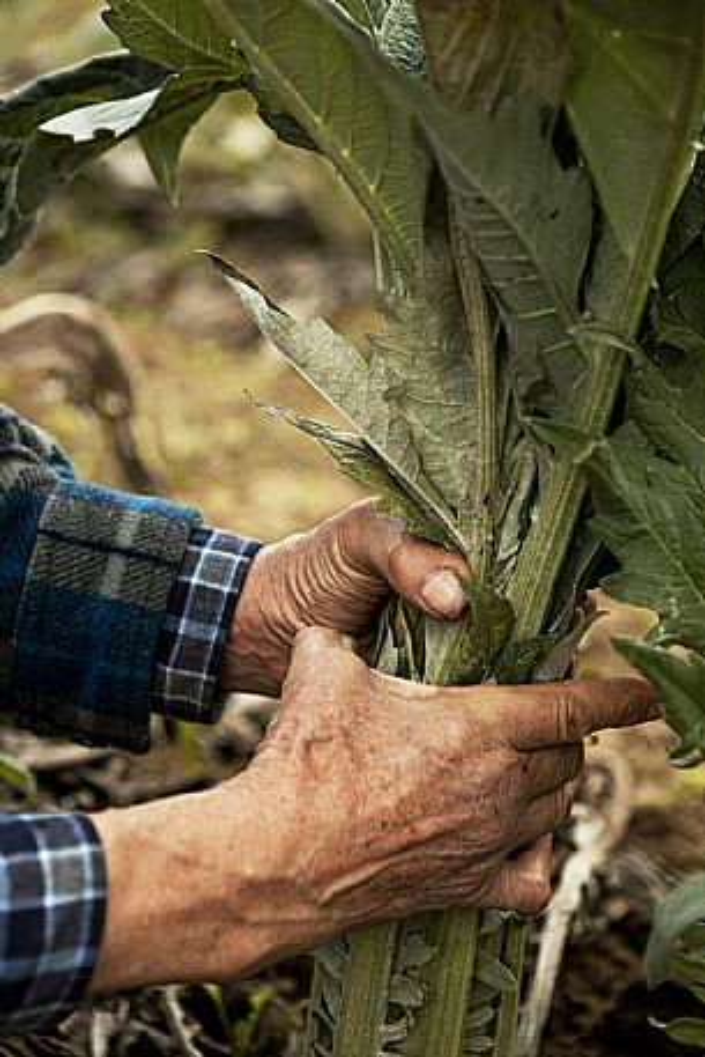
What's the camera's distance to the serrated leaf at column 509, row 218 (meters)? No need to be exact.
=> Approximately 1.19 m.
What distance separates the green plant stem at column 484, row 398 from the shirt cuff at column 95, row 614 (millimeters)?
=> roughly 352 mm
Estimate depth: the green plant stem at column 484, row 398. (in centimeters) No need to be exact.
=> About 127 cm.
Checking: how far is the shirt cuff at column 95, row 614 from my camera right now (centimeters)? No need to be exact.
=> Its depth is about 154 cm.
